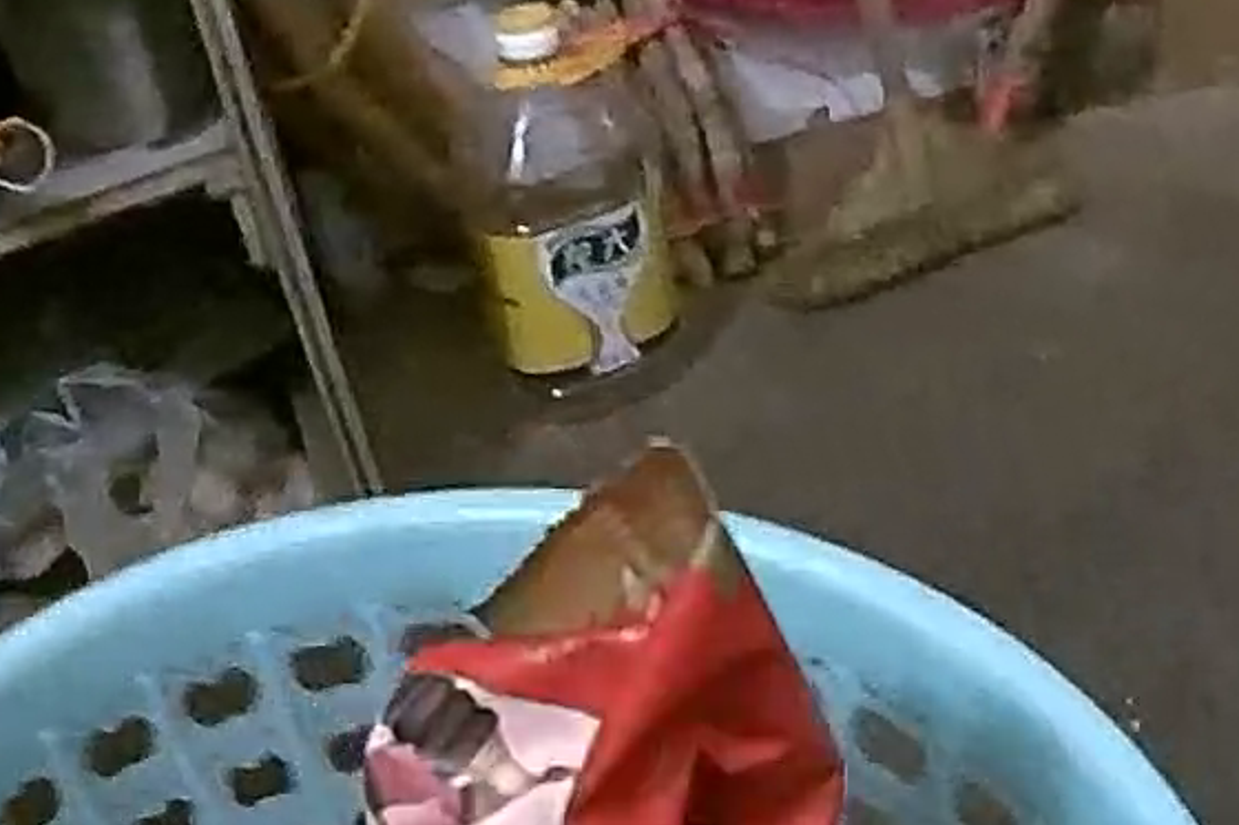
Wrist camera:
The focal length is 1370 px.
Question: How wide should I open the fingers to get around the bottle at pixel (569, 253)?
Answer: 14.3 centimeters

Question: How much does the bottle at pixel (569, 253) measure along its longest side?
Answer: 30.9 centimeters

